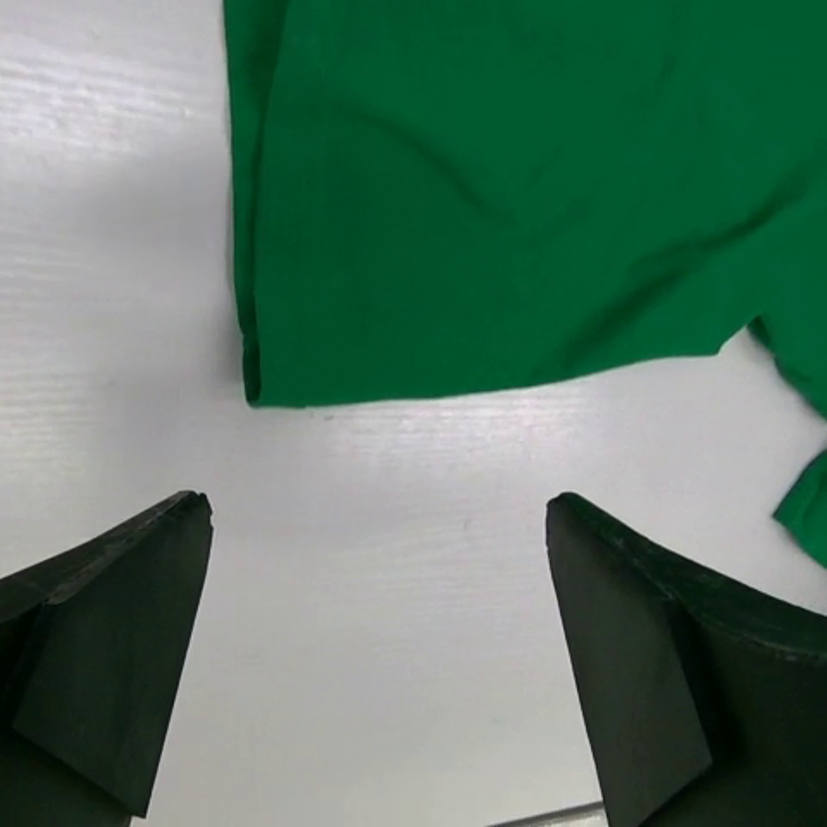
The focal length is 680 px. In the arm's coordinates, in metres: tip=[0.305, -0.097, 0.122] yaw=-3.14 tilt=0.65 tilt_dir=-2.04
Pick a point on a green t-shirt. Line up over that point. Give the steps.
Green t-shirt: at (538, 192)
Where the gripper would land: (296, 385)
Gap right in the picture ≈ 0.092 m
Gap up in the picture ≈ 0.066 m
Picture right, in the arm's axes = (cos(yaw), sin(yaw)) = (cos(-3.14), sin(-3.14)) = (-1.000, -0.002)
Picture up, in the arm's axes = (-sin(yaw), cos(yaw)) = (0.002, -1.000)
Move = gap right × picture right + gap up × picture up = 0.092 × (-1.000, -0.002) + 0.066 × (0.002, -1.000) = (-0.092, -0.066) m
Target = tip + move = (0.305, -0.097) + (-0.092, -0.066) = (0.213, -0.163) m
Distance to move = √((-0.092)² + (-0.066)²) = 0.113 m
Lined up before the move (within 0.02 m)? 0.113 ≥ 0.02, so no
